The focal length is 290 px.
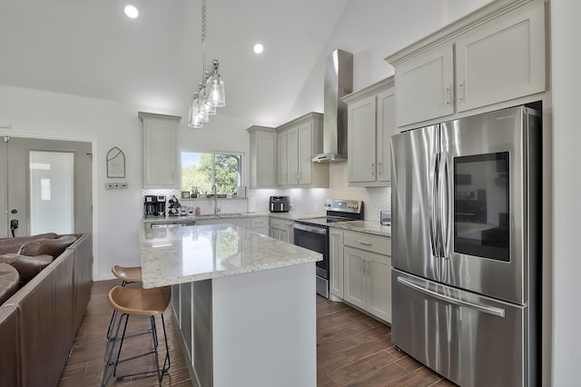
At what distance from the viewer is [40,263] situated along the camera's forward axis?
200cm

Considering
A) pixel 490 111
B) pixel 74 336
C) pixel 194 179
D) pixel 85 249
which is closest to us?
pixel 490 111

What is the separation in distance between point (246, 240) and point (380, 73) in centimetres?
278

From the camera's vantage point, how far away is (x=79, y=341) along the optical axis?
8.49ft

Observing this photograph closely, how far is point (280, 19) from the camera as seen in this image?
13.5ft

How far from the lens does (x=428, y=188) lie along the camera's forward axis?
2.11 metres

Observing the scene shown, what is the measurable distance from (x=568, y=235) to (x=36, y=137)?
5.65m

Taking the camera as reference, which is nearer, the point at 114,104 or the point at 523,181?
the point at 523,181

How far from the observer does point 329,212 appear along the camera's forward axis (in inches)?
174

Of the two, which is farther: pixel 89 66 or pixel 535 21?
pixel 89 66

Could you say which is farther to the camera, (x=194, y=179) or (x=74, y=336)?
(x=194, y=179)

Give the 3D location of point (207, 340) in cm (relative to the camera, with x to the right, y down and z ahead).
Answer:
(-46, 82, 160)

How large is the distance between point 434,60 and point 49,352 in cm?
330

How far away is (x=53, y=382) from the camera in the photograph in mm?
1839

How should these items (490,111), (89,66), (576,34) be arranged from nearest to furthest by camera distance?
(576,34) → (490,111) → (89,66)

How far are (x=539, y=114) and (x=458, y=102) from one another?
47 cm

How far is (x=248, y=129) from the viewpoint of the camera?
547 centimetres

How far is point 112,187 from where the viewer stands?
438cm

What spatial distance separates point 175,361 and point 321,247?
6.54ft

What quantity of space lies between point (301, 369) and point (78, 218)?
422 cm

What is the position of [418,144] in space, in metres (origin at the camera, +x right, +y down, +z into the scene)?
(0.97, -0.37, 2.17)

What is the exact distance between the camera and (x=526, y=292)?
5.34 feet

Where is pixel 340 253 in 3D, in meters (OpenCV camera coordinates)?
(0.59, 0.70, 3.34)
